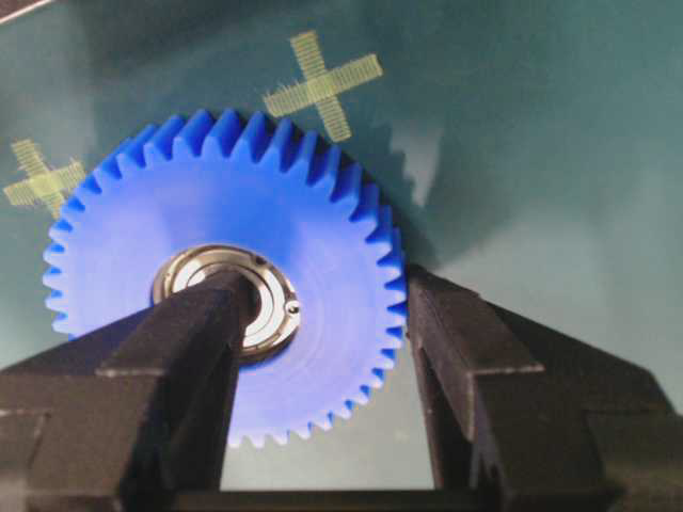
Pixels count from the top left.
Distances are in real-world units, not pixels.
- I want to know how far pixel [233, 480] is from pixel [564, 451].
- distance from pixel [233, 480] to pixel [564, 451] is roughly 0.153 meters
- In this image, which is closer: pixel [24, 24] or pixel [626, 417]?
- From the camera's viewpoint, the closer of pixel [24, 24] and pixel [626, 417] is pixel [626, 417].
- Checking: how far is pixel [564, 451] from my camera right now?
- The distance from the camera to pixel [564, 451] is 0.078 meters.
- Pixel [626, 417] to pixel [24, 24], how far?
- Pixel [626, 417] and pixel [24, 24] are 0.142 meters apart.
